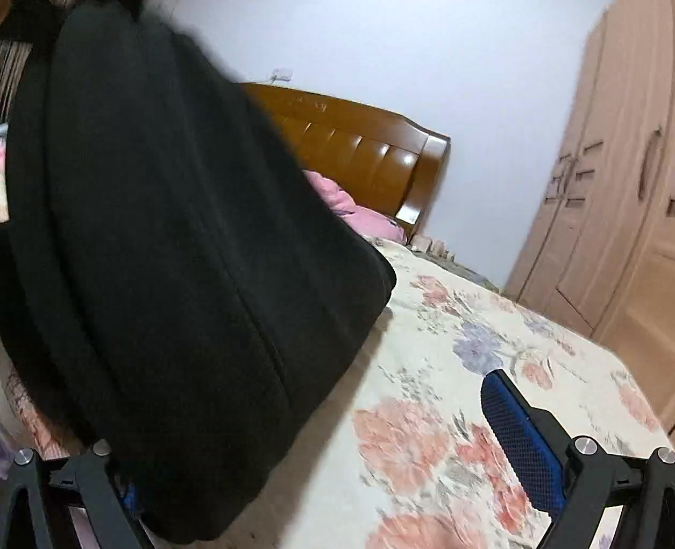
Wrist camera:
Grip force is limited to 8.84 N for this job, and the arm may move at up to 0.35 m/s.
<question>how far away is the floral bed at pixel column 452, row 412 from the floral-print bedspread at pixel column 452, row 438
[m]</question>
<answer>Approximately 0.03 m.</answer>
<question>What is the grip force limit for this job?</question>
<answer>8.84 N</answer>
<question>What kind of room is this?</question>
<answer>A bedroom</answer>
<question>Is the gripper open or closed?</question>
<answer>Open</answer>
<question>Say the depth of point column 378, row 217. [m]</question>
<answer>Approximately 1.57 m.</answer>
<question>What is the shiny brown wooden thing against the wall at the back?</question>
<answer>A headboard</answer>
